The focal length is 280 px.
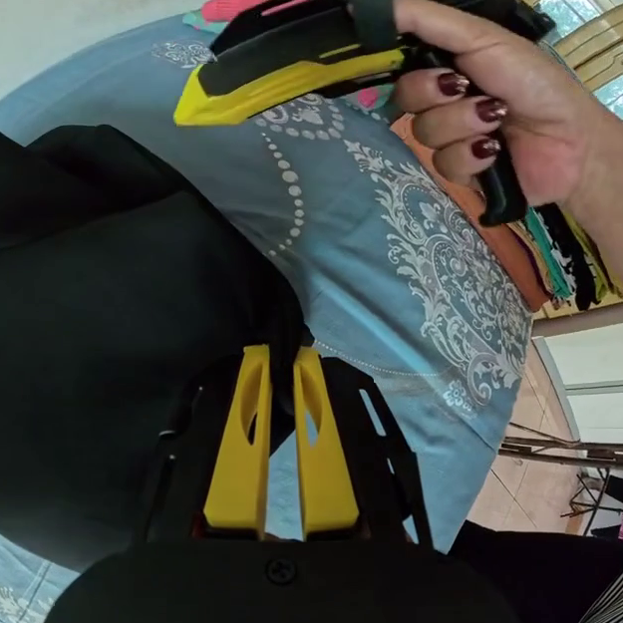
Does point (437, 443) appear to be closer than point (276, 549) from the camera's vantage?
No

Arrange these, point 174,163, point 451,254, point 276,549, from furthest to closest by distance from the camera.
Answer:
1. point 451,254
2. point 174,163
3. point 276,549

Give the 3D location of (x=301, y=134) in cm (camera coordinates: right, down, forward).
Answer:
(-0.8, -25.1, 35.6)

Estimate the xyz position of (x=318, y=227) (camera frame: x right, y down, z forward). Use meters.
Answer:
(0.009, -0.097, 0.321)

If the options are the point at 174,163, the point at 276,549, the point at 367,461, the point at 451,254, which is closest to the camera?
the point at 276,549

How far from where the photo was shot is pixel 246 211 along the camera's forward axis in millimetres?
289

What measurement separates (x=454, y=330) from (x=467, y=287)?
0.290ft

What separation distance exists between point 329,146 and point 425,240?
191 mm

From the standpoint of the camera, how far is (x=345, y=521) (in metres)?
0.055

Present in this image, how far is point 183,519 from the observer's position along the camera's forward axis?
0.164 feet

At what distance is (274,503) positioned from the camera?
0.216m

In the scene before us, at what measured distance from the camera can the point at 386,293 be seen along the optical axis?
33.5 centimetres

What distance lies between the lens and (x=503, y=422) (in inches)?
14.67

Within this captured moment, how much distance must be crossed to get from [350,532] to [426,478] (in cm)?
30.7

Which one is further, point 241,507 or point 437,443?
point 437,443

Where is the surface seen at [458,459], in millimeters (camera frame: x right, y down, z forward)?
(206, 190, 317)

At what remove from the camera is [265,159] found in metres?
0.320

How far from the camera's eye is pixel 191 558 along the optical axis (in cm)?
3.8

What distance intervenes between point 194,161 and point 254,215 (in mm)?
99

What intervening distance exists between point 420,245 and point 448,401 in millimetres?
216

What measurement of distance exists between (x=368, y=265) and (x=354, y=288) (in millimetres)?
40

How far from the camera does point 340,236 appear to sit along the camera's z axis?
330mm
